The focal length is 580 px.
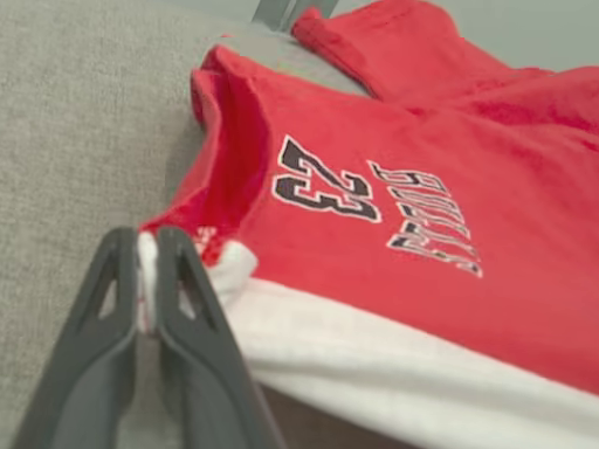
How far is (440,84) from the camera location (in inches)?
11.96

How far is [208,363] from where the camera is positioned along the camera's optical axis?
0.07 meters

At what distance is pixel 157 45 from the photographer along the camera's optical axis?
0.789 ft

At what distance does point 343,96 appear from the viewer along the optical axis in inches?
9.68

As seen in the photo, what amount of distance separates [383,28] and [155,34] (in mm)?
134

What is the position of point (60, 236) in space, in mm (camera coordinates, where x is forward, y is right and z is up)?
(145, -63, -3)

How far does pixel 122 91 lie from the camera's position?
0.664ft

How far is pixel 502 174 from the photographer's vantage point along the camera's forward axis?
0.24 meters

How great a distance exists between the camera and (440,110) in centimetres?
26.3

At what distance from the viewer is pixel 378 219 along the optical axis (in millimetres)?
185

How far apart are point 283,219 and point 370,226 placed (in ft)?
0.09

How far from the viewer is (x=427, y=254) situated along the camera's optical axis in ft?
0.59

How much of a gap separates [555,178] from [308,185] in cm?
11.7

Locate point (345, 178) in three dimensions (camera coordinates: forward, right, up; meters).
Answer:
(0.197, 0.014, 0.015)

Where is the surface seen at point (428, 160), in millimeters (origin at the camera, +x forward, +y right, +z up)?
(232, 46, 24)

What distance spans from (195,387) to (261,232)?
0.09 m

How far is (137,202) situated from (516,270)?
115mm

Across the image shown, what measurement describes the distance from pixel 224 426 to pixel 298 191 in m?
0.12
